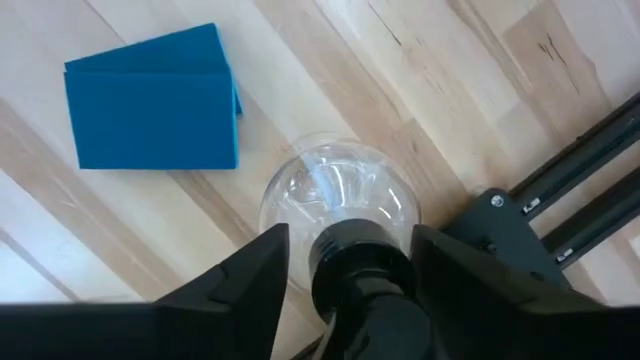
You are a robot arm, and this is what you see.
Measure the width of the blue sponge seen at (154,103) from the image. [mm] 114
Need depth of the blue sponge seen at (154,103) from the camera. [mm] 217
